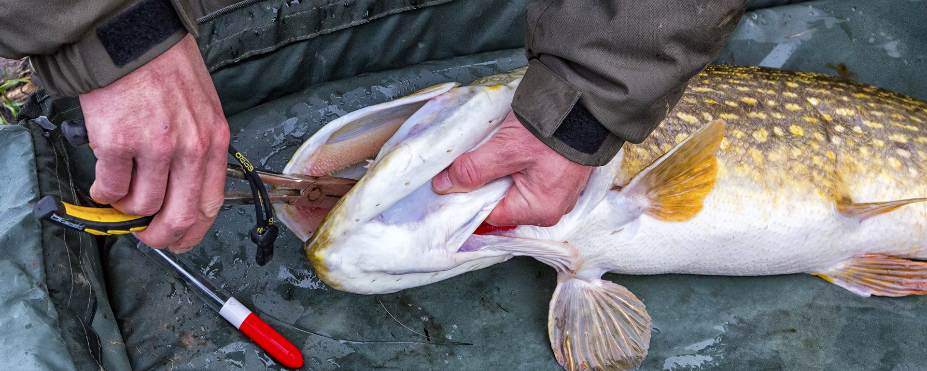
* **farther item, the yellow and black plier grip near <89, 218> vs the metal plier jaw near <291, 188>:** the metal plier jaw
